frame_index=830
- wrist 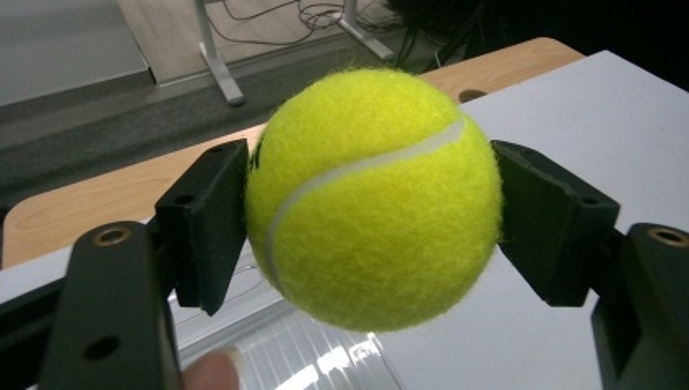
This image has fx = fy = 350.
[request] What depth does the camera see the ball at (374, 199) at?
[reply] 0.076 metres.
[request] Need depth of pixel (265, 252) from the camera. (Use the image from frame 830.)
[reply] 0.090 metres.
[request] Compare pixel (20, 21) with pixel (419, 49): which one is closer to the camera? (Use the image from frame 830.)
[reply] Pixel (20, 21).
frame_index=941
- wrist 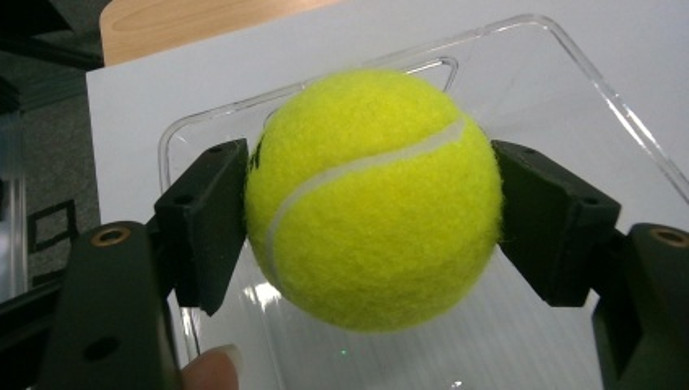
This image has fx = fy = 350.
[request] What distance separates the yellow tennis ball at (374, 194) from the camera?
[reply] 0.076 metres.
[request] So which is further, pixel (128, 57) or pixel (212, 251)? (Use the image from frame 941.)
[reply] Pixel (128, 57).
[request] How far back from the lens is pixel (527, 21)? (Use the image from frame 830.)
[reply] 1.471 metres.
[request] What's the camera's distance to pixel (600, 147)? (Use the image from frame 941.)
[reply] 0.194 metres.
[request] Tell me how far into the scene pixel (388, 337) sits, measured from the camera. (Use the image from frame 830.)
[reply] 0.252 metres.
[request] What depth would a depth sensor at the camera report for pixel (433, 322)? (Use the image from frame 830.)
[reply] 0.260 metres.
